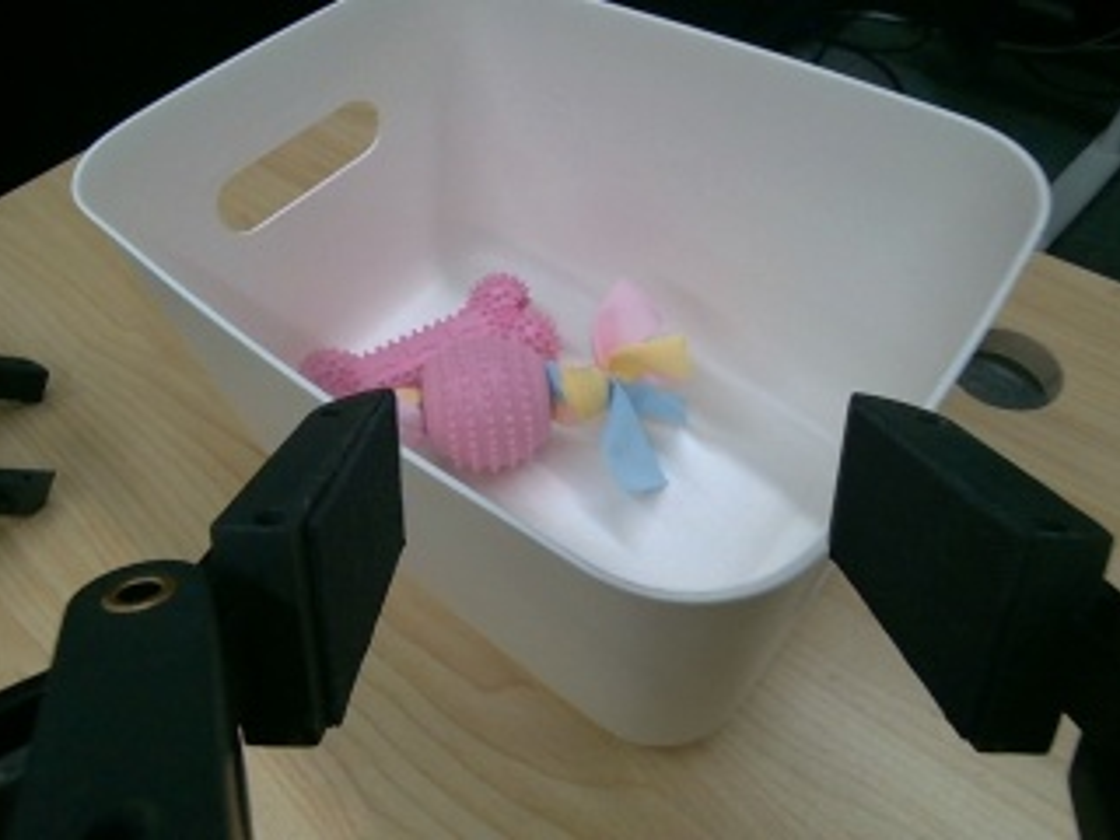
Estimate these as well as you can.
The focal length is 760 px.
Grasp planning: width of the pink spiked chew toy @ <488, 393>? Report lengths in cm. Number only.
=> 5.1
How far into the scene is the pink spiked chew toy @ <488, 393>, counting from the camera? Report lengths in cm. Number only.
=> 30.0
